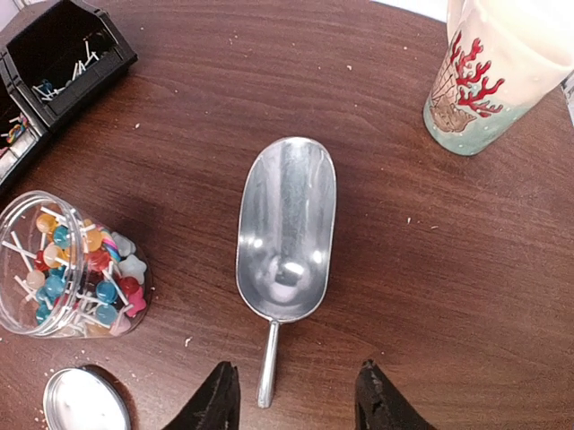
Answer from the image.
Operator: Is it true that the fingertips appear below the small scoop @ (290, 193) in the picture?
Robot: Yes
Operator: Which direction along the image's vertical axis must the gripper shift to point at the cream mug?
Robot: Up
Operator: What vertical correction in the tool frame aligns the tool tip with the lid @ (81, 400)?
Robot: Down by 5.0in
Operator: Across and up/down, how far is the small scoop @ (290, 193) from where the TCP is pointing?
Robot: Left by 0.1in, up by 0.9in
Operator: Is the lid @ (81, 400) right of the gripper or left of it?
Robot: Left
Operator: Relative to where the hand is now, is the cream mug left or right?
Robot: Right
